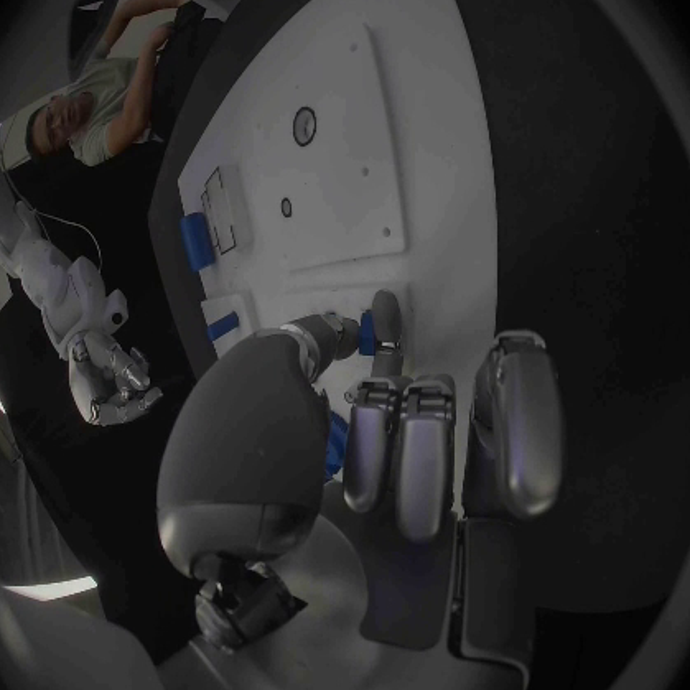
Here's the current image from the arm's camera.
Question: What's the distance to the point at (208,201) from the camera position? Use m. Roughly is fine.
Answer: ~0.20 meters

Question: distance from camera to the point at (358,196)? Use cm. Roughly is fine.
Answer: ~12 centimeters

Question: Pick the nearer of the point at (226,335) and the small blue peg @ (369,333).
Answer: the small blue peg @ (369,333)

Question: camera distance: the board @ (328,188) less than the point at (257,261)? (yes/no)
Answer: yes

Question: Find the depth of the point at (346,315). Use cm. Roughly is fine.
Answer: ~16 centimeters

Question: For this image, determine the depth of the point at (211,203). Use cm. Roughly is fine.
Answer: ~20 centimeters

